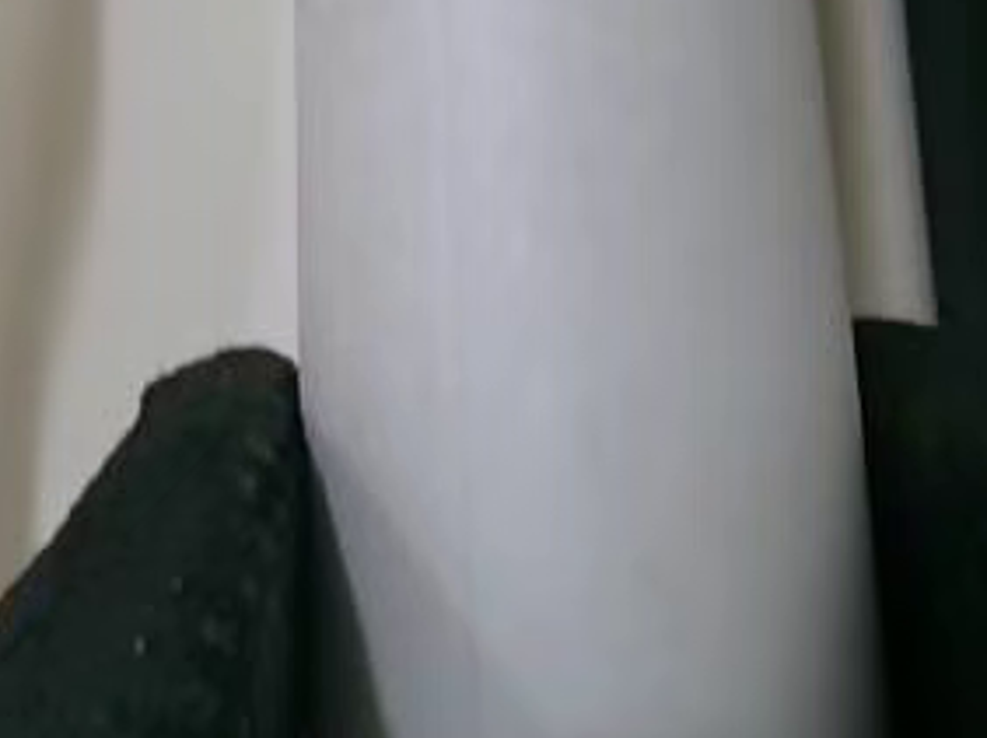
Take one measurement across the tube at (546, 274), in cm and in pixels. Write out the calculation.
Actual size ≈ 3.2 cm
Opposite edges: (300, 299), (837, 246)
Size in the image = √((837 - 300)² + (299 - 246)²) = 540 px
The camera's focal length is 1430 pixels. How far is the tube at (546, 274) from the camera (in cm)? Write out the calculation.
Depth = focal length × actual size / size in the image = 1430 × 3.2 / 540 = 8.5 cm
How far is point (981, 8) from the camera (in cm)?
20.0
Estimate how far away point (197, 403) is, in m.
0.082
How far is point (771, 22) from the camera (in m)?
0.087
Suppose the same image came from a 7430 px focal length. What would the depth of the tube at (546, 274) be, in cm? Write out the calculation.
Depth = focal length × actual size / size in the image = 7430 × 3.2 / 540 = 44.0 cm
